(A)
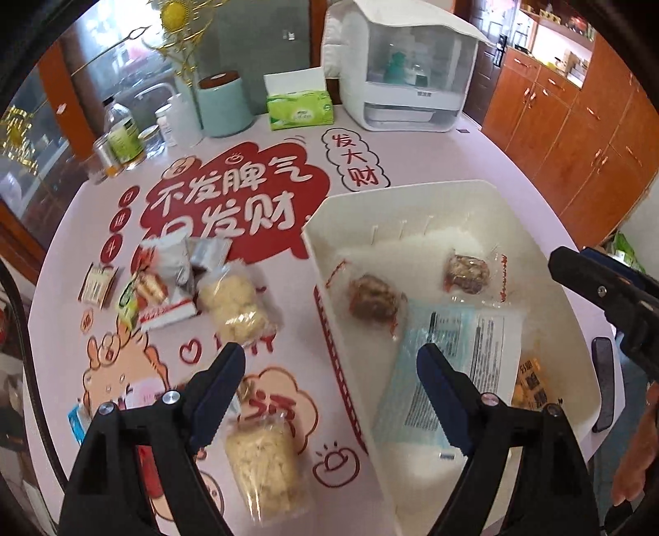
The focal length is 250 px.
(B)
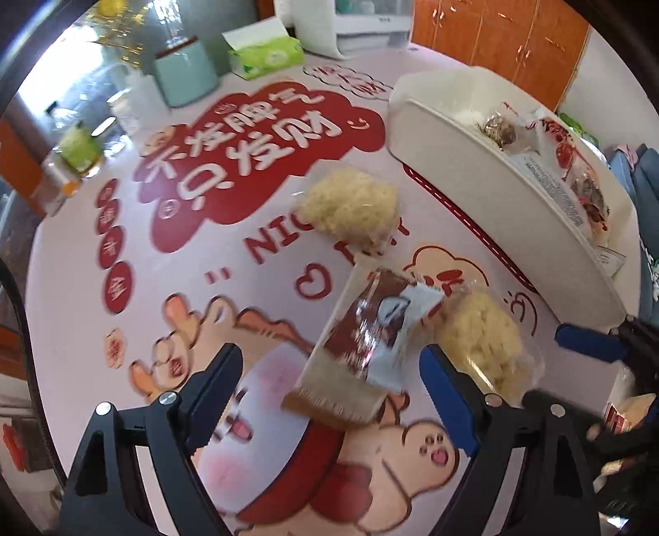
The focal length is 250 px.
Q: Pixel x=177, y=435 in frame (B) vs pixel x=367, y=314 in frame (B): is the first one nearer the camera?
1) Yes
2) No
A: 1)
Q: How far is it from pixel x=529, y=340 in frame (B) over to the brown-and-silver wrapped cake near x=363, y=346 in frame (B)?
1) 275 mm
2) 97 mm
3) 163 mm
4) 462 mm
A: 3)
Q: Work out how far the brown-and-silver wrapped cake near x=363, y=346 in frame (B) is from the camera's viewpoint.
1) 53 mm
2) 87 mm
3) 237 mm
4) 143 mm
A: 4)
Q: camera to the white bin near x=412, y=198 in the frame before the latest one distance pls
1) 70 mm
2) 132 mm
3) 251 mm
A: 3)
